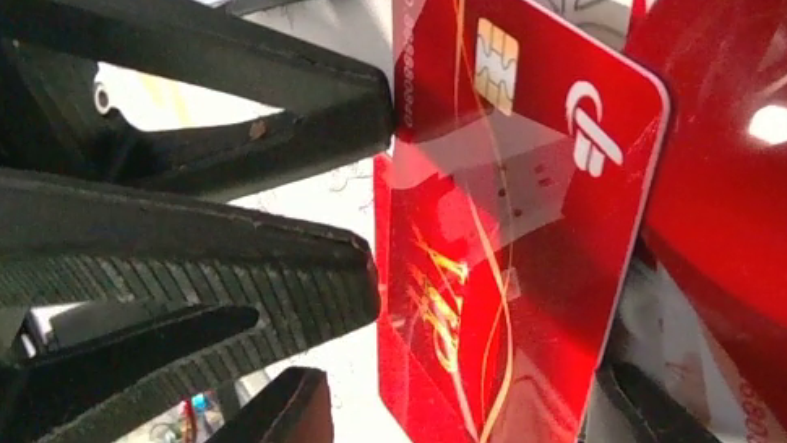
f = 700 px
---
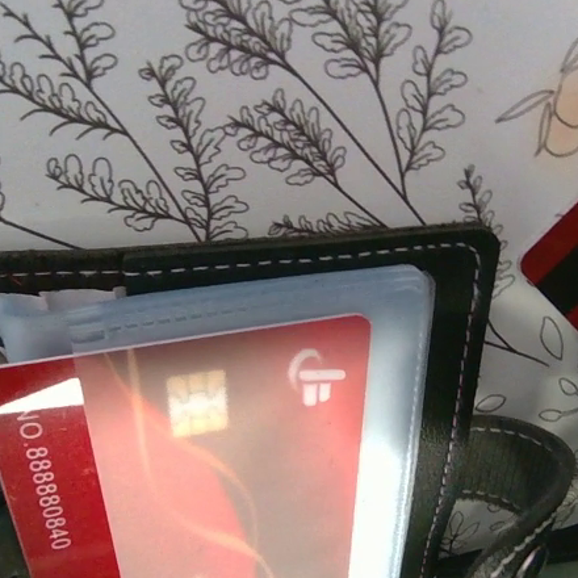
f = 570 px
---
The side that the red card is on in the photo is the left.
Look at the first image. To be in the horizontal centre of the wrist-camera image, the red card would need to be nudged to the left.
